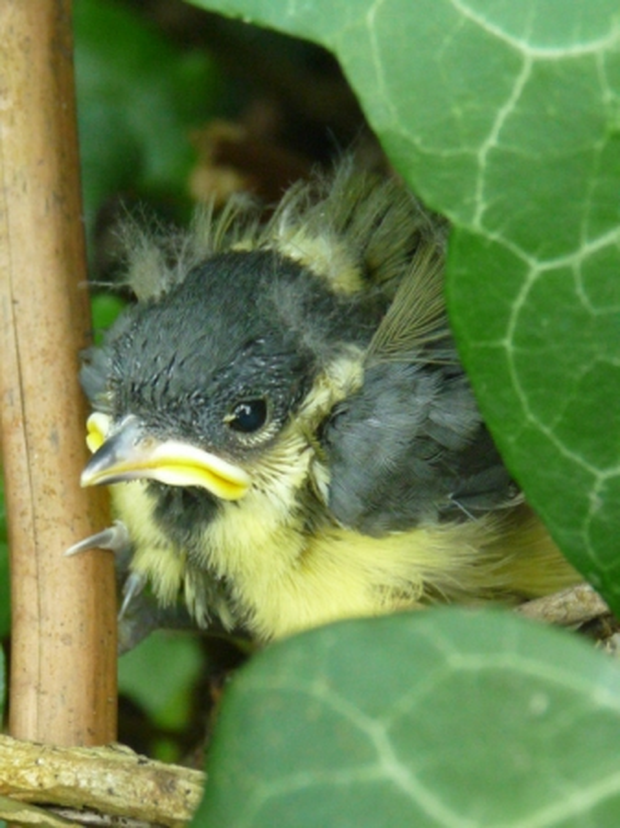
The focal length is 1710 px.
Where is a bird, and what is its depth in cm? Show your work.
Pixel: (304, 420)
Endpoints: (190, 229), (414, 608)
Size in pixels = √((414 - 190)² + (608 - 229)²) = 440 px
Real size ≈ 3.6 cm
Depth = focal length × real size / size in pixels = 1710 × 3.6 / 440 = 14.0 cm
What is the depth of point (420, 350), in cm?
14.0
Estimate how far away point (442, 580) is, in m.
0.143
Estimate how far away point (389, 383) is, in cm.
13.9
